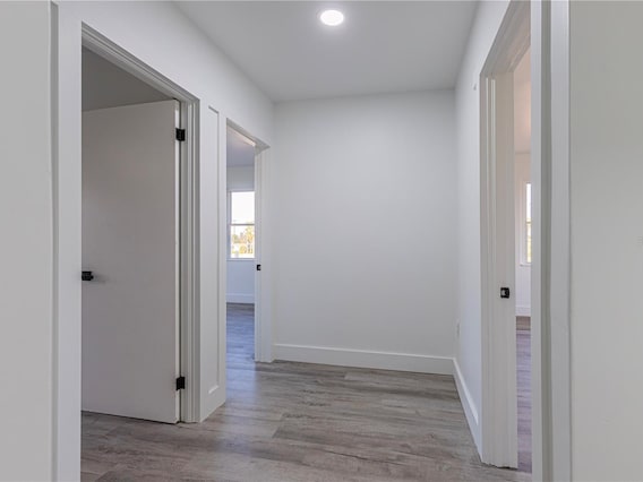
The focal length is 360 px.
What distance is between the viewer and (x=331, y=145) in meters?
3.40

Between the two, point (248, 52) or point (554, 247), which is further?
point (248, 52)

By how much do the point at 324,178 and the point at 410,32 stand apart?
1.43m

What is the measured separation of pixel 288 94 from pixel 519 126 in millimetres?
2736

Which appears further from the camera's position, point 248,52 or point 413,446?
point 248,52

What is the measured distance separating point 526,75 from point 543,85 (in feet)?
7.93

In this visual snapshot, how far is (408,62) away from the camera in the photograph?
8.93 feet

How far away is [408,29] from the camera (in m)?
2.31

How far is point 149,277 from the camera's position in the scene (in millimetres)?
2258

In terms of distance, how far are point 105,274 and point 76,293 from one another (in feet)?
3.28

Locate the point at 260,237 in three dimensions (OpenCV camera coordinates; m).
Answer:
(-0.58, -0.04, 3.43)

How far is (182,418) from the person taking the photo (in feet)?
7.43

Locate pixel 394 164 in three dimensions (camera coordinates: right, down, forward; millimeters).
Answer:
(656, -689, 3267)

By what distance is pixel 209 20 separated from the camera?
2194 mm

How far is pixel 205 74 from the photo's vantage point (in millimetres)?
2351

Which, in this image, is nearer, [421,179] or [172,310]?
[172,310]

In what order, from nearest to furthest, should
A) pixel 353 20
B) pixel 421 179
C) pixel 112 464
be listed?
1. pixel 112 464
2. pixel 353 20
3. pixel 421 179

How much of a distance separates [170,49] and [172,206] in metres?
0.89

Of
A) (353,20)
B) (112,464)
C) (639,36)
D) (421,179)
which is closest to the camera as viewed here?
(639,36)

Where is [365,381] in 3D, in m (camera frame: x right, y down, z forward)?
(0.35, 1.15, 2.96)

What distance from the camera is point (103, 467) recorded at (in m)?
1.82

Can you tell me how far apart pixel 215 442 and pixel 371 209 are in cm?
219

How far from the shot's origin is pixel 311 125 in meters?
3.45
